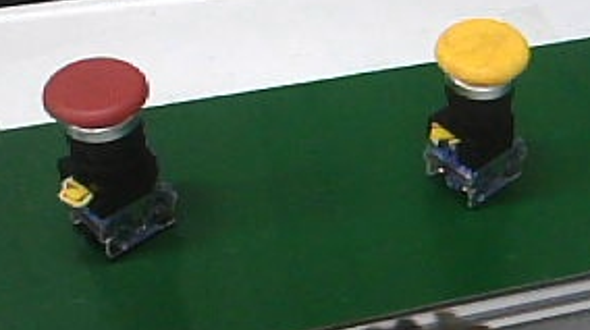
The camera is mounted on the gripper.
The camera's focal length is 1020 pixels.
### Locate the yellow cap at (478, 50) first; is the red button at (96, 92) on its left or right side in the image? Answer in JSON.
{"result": "left"}

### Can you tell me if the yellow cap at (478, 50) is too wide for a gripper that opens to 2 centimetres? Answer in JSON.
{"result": true}

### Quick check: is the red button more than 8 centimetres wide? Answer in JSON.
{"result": false}

